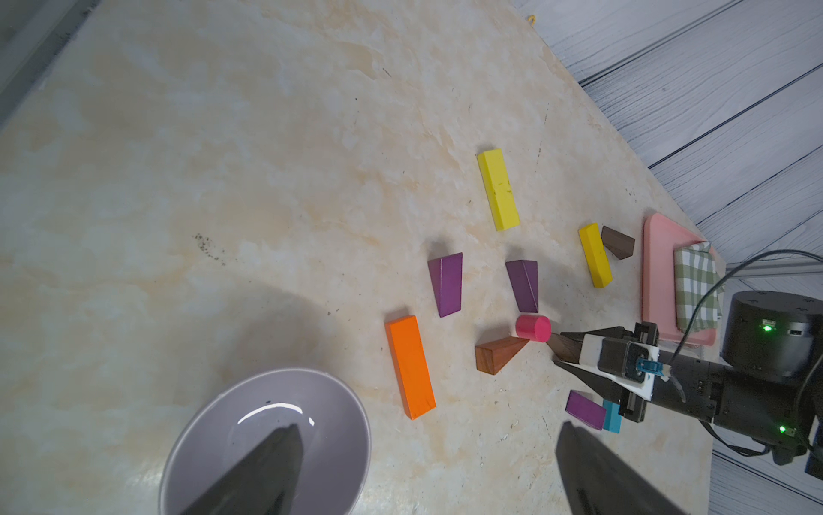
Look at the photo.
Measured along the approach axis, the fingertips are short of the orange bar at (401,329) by 160 millimeters.
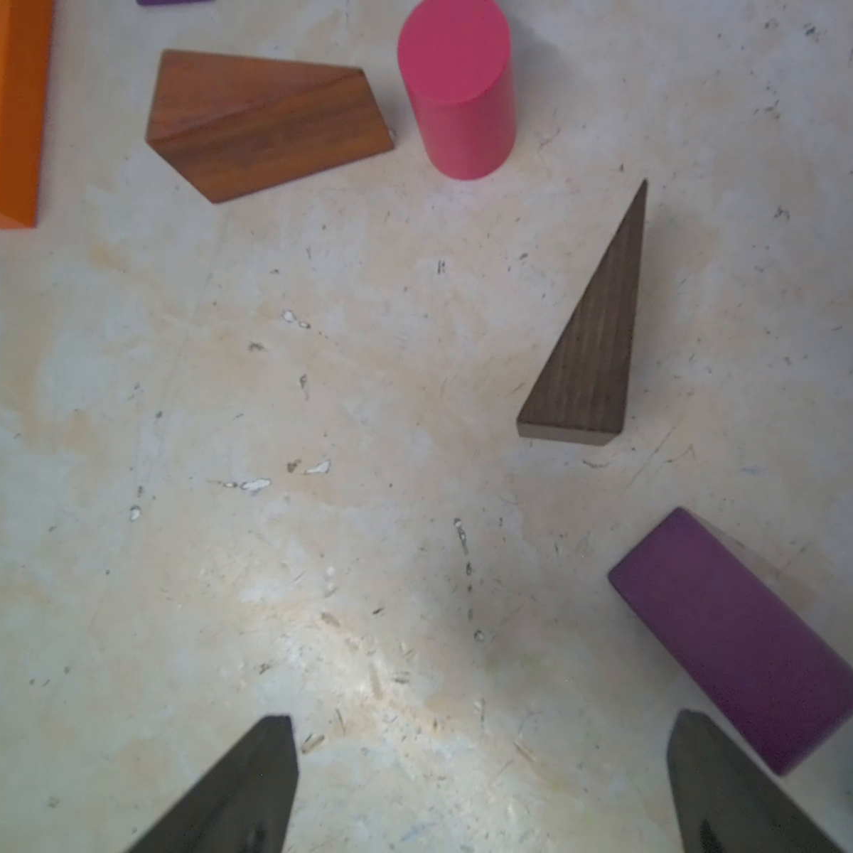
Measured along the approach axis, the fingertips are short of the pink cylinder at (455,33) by 94 millimeters.
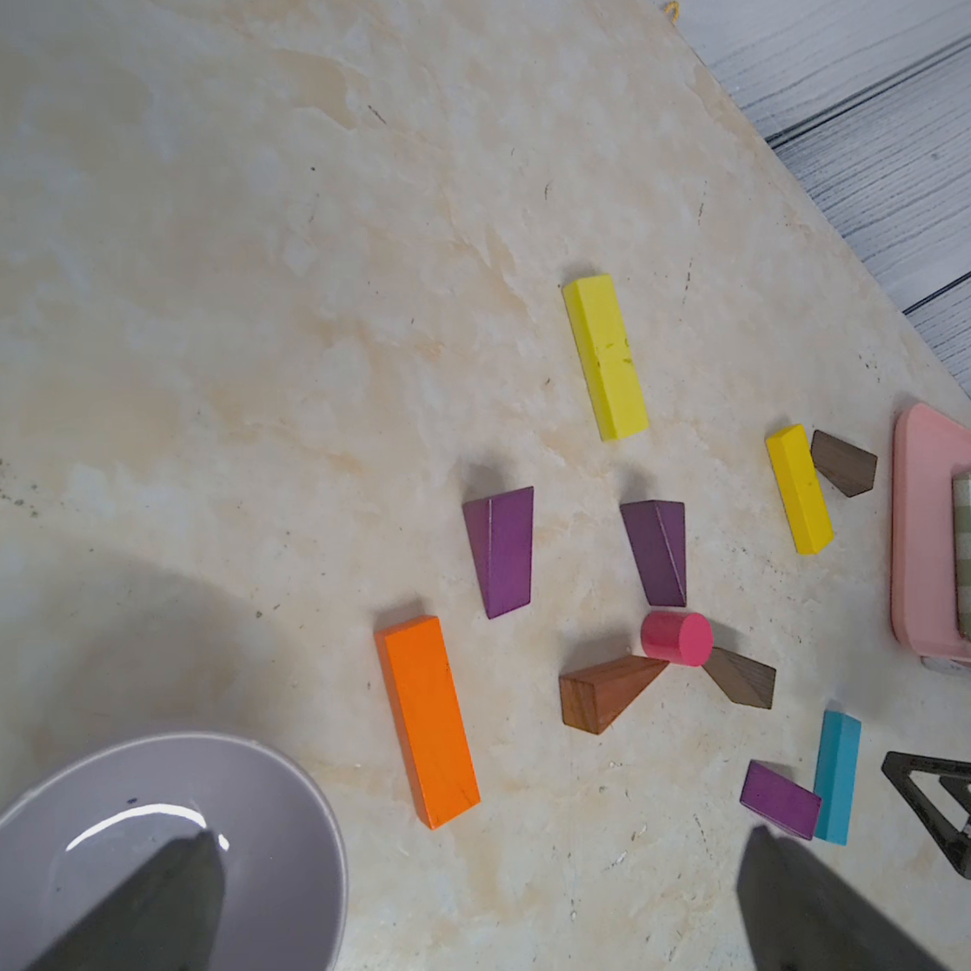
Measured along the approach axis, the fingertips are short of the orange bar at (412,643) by 158 millimeters.
